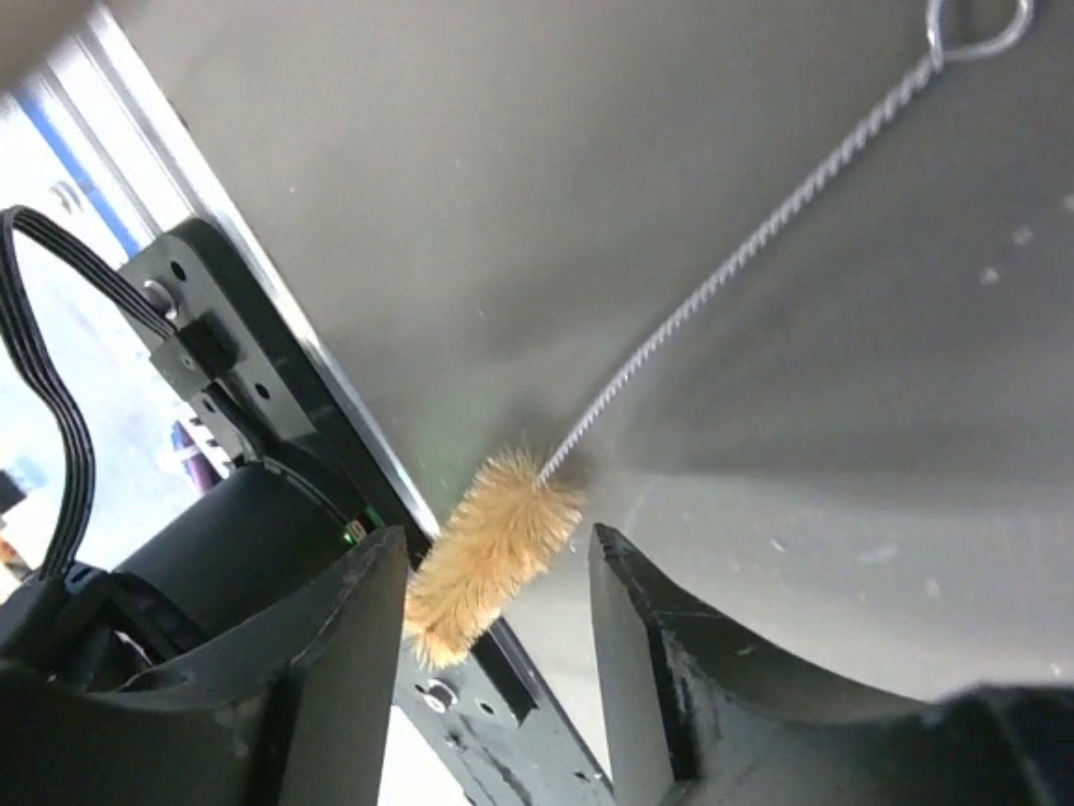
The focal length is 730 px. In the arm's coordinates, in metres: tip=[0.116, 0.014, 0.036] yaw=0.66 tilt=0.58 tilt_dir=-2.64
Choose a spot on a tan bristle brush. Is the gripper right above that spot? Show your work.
Tan bristle brush: pixel (518, 516)
Where the gripper would land: (567, 449)
Error right in the picture: about -0.006 m
Error up in the picture: about -0.016 m
Picture right, in the arm's axes = (cos(yaw), sin(yaw)) = (cos(0.66), sin(0.66)) = (0.790, 0.613)
Picture up, in the arm's axes = (-sin(yaw), cos(yaw)) = (-0.613, 0.790)
Move = error right * picture right + error up * picture up = -0.006 * (0.790, 0.613) + (-0.016) * (-0.613, 0.790) = (0.005, -0.016) m
Goal = tip + move = (0.116, 0.014) + (0.005, -0.016) = (0.121, -0.002) m
Distance to move = sqrt(0.005^2 + (-0.016)^2) = 0.017 m
Lined up (within 0.02 m)? 0.017 < 0.02, so yes
